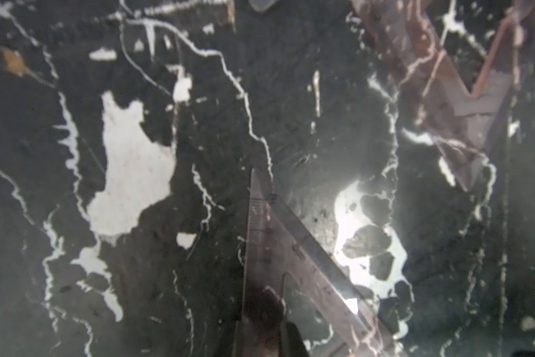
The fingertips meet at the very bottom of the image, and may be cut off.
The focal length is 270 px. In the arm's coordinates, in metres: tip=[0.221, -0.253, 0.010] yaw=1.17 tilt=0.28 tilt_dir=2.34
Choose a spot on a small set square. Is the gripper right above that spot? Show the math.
Small set square: at (303, 266)
Going straight down, the gripper lands at: (262, 333)
Error right in the picture ≈ 0.015 m
Error up in the picture ≈ 0.024 m
Picture right, in the arm's axes = (cos(yaw), sin(yaw)) = (cos(1.17), sin(1.17)) = (0.390, 0.921)
Picture up, in the arm's axes = (-sin(yaw), cos(yaw)) = (-0.921, 0.390)
Move = error right · picture right + error up · picture up = 0.015 · (0.390, 0.921) + 0.024 · (-0.921, 0.390) = (-0.016, 0.023) m
New position = tip + move = (0.221, -0.253) + (-0.016, 0.023) = (0.205, -0.230) m
Length of the move = √((-0.016)² + 0.023²) = 0.028 m
Lined up (within 0.02 m)? 0.028 ≥ 0.02, so no
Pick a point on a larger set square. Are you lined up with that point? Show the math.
Larger set square: at (406, 53)
Going straight down, the gripper lands at: (262, 333)
Error right in the picture ≈ 0.044 m
Error up in the picture ≈ 0.088 m
Picture right, in the arm's axes = (cos(yaw), sin(yaw)) = (cos(1.17), sin(1.17)) = (0.390, 0.921)
Picture up, in the arm's axes = (-sin(yaw), cos(yaw)) = (-0.921, 0.390)
Move = error right · picture right + error up · picture up = 0.044 · (0.390, 0.921) + 0.088 · (-0.921, 0.390) = (-0.064, 0.075) m
New position = tip + move = (0.221, -0.253) + (-0.064, 0.075) = (0.157, -0.178) m
Length of the move = √((-0.064)² + 0.075²) = 0.099 m
Lined up (within 0.02 m)? 0.099 ≥ 0.02, so no
